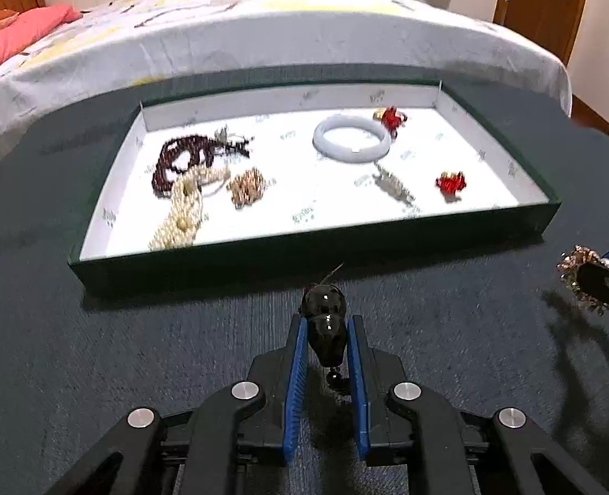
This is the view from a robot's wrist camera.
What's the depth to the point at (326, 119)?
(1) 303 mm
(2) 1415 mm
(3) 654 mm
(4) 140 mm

(1) 303 mm

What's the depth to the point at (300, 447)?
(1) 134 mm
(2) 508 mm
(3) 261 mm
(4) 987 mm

(1) 134 mm

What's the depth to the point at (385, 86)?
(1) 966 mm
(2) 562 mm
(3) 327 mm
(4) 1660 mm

(3) 327 mm

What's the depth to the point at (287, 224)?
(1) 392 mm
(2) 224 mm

(2) 224 mm

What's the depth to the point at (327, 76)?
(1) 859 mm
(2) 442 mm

(2) 442 mm

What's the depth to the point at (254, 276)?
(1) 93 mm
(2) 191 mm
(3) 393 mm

(2) 191 mm

